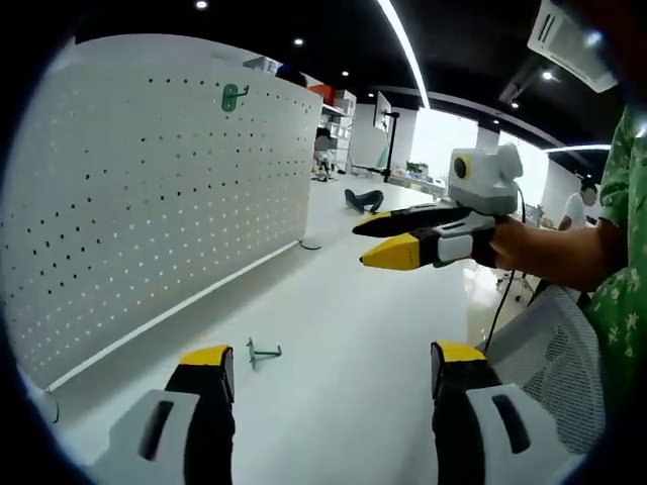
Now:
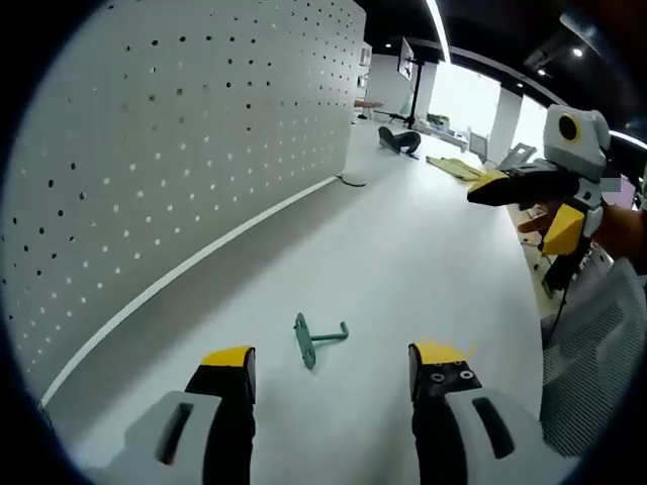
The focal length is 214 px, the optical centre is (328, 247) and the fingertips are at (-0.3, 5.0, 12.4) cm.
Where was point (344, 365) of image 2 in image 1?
[276, 371]
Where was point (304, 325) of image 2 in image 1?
[251, 344]
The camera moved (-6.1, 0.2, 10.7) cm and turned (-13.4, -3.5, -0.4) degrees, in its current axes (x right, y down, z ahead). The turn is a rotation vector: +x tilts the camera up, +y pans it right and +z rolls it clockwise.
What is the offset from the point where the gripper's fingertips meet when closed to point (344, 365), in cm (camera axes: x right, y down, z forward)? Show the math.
Match in image 1: (276, 371)
Lens distortion: too large to triangulate
Depth ~ 14.7 cm
Right of the camera ~ 1.2 cm
Down from the camera ~ 9.1 cm
Offset = (right, down, depth) - fingertips = (1.2, 9.1, 14.7) - (-0.3, 5.0, 12.4) = (1.5, 4.1, 2.3) cm
Between the fingers? no
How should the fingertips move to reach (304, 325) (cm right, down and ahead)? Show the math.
Match in image 1: (251, 344)
Lens distortion: too large to triangulate
Depth ~ 15.2 cm
Right of the camera ~ -1.8 cm
Down from the camera ~ 5.9 cm
Offset = (right, down, depth) - fingertips = (-1.8, 5.9, 15.2) - (-0.3, 5.0, 12.4) = (-1.5, 0.9, 2.8) cm
Between the fingers? no
